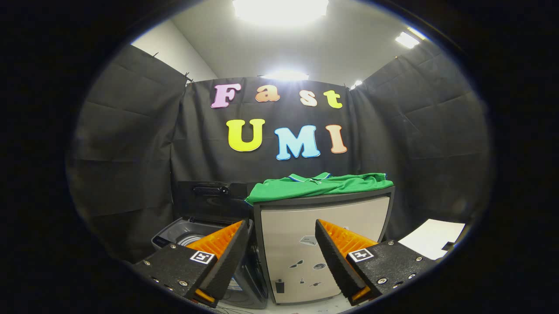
* **which farther the point at <307, 158> vs the point at <219, 182>:** The point at <307, 158>.
* **which farther the point at <235, 96> vs the point at <396, 172>:** The point at <235, 96>.
* **which farther the point at <202, 110> vs the point at <268, 83>:** The point at <268, 83>.
* **camera depth of the point at <355, 107>:** 115.0 centimeters.
